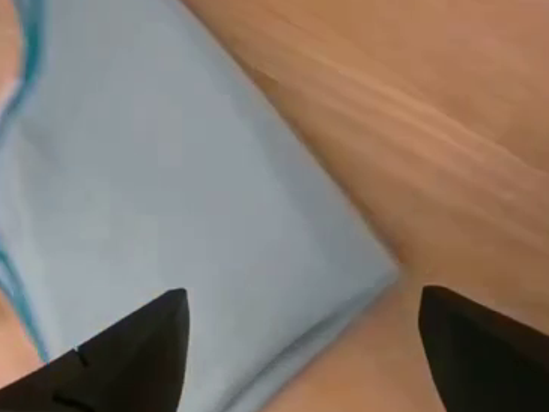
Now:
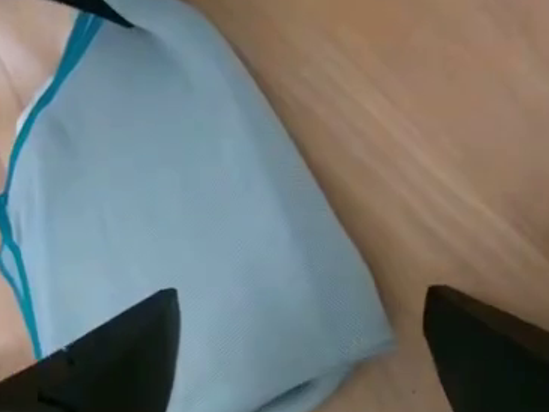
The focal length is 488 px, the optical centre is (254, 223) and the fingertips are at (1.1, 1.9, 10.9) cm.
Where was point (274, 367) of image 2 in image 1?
[289, 313]
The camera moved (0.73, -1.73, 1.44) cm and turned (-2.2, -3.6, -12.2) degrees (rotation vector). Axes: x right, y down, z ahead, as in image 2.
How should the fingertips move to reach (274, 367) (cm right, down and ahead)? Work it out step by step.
Same point in image 1: (289, 313)
Lens distortion: small
Corrected for the turn = (289, 313) rotated by (2.2, 3.6, 12.2) degrees = (302, 303)
Shift in y = 303 - 367 = -64 px
Pixels from centre = 303 - 223 = 80 px
Depth = (focal length * move down - pixels from centre * move ahead) / shift = (488 * (-1.73) - 80 * 1.44) / (-64) = (-844.24 - 115.2) / (-64) = -959.44 / (-64) = 15.0 cm
Right of the camera = (x - centre x) * depth / focal length = (274 - 254) * 15.0 / 488 = 0.6 cm
Down from the camera = (y - centre y) * depth / focal length = (367 - 223) * 15.0 / 488 = 4.4 cm
Offset = (right, down, depth) - fingertips = (0.6, 4.4, 15.0) - (1.1, 1.9, 10.9) = (-0.5, 2.5, 4.1) cm
If I closed now, would that point be between the fingertips? no
